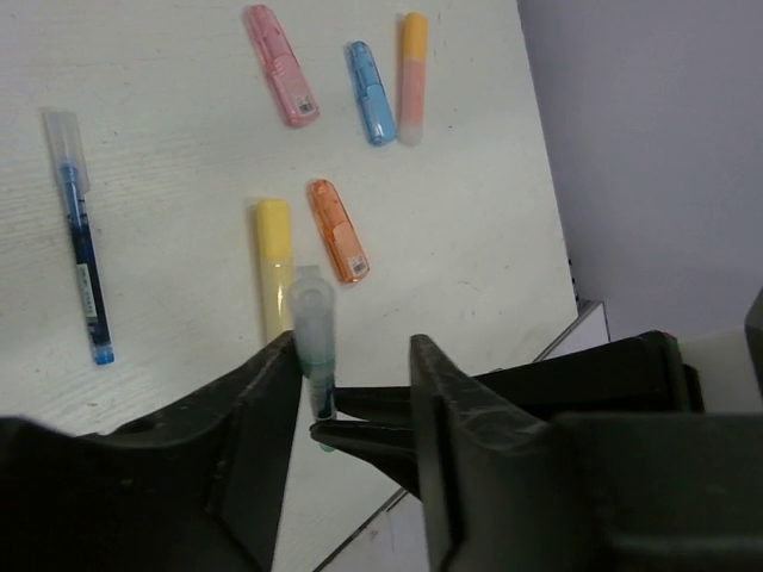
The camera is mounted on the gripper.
Q: Ignore everything else; how wide is the orange marker at x=340, y=238 (mm)? No need to be exact.
A: Approximately 25 mm.
Q: Measure longest side of the orange marker at x=340, y=238. Report lengths in mm. No need to be exact.
A: Approximately 85 mm.
Q: Okay, the orange marker at x=340, y=238 versus the blue pen at x=62, y=128: which one's closer to the camera?
A: The blue pen.
Q: How far off is the yellow marker at x=274, y=221 from whoever took this picture (mm)? No need to be exact.
A: Approximately 326 mm.
